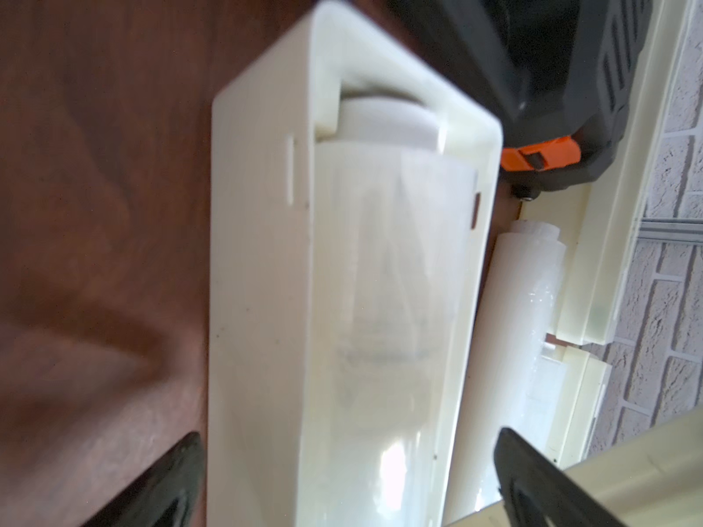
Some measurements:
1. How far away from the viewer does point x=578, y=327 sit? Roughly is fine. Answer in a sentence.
The camera is separated from point x=578, y=327 by 25 centimetres.
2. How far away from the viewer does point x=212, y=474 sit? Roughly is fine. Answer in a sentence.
The camera is separated from point x=212, y=474 by 12 centimetres.
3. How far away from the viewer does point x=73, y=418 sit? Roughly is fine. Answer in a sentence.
The camera is separated from point x=73, y=418 by 9 centimetres.
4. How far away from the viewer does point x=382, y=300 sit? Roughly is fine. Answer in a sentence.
The camera is separated from point x=382, y=300 by 8 centimetres.
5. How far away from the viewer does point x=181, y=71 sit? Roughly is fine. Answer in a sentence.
The camera is separated from point x=181, y=71 by 10 centimetres.
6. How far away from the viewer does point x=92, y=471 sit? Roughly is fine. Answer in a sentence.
The camera is separated from point x=92, y=471 by 10 centimetres.
